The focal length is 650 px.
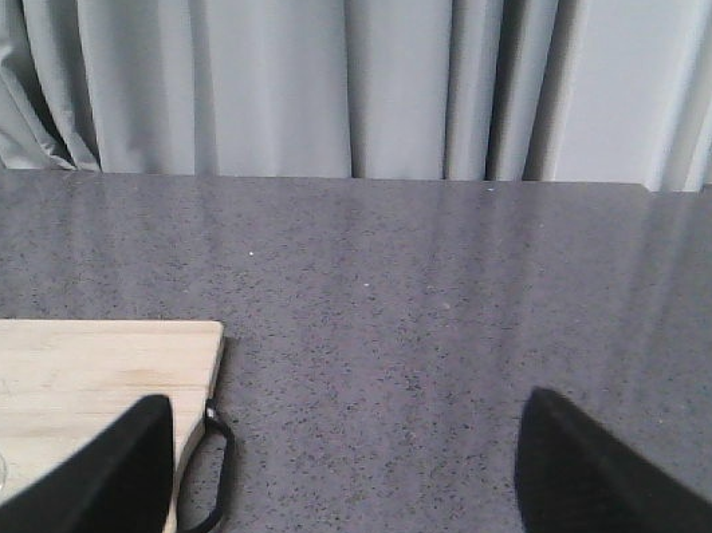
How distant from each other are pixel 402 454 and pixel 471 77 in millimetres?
472

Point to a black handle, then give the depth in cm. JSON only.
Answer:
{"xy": [228, 472], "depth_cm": 37.9}

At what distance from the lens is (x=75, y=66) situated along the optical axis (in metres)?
0.717

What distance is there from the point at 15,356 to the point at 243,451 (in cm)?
17.5

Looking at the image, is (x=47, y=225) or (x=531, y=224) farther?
(x=531, y=224)

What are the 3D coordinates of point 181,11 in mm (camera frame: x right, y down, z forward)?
(-190, -279, 718)

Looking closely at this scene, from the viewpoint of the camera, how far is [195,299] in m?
0.546

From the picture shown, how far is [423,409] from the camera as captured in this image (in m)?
0.440

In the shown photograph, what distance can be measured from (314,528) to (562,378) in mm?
216

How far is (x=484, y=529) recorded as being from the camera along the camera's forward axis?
0.358 metres

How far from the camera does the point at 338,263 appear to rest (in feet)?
1.997

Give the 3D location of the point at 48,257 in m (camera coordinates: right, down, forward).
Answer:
(-0.277, -0.008, 0.597)

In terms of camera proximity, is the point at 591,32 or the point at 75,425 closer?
the point at 75,425

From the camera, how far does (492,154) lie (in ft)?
2.606

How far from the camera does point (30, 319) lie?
483 mm

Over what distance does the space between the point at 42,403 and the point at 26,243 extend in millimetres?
264

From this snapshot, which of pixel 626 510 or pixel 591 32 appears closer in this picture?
pixel 626 510

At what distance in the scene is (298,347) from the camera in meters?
0.494
